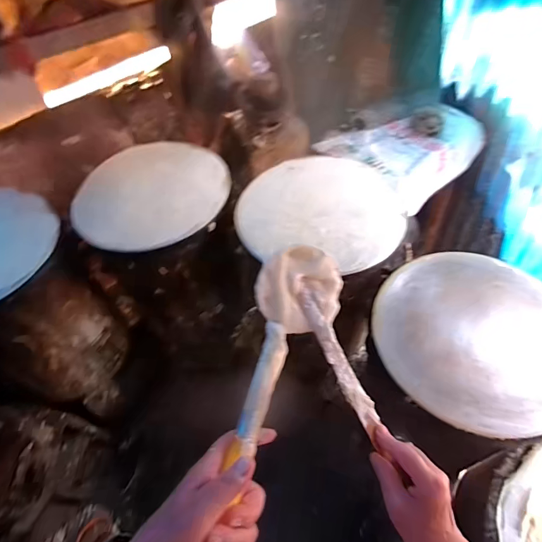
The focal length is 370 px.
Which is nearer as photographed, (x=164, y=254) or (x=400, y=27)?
(x=164, y=254)

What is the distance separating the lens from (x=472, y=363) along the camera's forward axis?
630 millimetres

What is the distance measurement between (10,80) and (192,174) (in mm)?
537

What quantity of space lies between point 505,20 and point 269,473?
1551mm

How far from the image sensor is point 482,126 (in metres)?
1.21

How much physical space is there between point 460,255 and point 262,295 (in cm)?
55.3

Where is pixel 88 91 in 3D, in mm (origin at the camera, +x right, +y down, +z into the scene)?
(-518, -508, 1111)

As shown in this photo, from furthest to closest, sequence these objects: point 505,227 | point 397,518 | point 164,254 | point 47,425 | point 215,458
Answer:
point 505,227
point 47,425
point 164,254
point 397,518
point 215,458

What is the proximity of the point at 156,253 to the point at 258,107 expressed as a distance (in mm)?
524

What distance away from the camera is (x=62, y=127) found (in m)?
1.14

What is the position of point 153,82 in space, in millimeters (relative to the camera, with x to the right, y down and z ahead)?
(-345, -556, 1155)

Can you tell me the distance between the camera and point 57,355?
97.2cm

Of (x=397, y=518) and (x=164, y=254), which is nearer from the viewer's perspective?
(x=397, y=518)

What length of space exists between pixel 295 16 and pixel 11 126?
841 mm

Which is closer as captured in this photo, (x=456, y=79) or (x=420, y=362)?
(x=420, y=362)

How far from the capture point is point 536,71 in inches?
40.05

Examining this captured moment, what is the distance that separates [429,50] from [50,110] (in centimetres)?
115.6

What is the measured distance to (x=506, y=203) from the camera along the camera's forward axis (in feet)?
4.15

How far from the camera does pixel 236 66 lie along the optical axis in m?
1.23

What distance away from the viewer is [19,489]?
80.8cm

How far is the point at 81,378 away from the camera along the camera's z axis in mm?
1090

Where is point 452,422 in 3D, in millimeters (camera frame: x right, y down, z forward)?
(298, 250, 594)

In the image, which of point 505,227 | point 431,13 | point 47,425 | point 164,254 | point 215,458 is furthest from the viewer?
point 505,227
